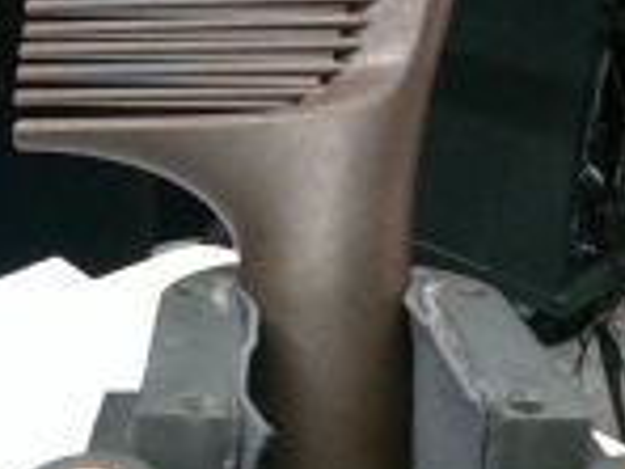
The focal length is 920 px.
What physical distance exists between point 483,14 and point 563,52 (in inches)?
5.64

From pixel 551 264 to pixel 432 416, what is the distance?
152.1 cm

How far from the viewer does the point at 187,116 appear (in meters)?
0.086

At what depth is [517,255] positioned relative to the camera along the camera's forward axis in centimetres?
159.3

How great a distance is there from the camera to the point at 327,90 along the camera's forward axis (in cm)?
8.5

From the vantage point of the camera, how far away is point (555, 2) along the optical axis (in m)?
1.431

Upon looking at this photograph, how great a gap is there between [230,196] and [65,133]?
17 millimetres

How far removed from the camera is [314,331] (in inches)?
3.43

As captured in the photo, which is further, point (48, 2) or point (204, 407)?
point (48, 2)

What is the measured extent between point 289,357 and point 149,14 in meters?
0.035

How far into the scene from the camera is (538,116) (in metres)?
1.498

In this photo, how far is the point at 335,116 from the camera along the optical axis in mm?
83

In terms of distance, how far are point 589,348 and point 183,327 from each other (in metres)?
1.542

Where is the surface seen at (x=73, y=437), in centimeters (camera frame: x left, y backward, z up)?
(9.0, -33.6, -7.6)

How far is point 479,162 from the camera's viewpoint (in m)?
1.582

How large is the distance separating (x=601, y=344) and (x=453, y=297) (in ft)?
4.936

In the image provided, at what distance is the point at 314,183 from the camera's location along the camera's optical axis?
0.084 m

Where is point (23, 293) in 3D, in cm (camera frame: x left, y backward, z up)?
(14.0, -43.4, -2.9)

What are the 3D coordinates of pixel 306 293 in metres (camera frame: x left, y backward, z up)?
(0.001, -0.086, -0.006)
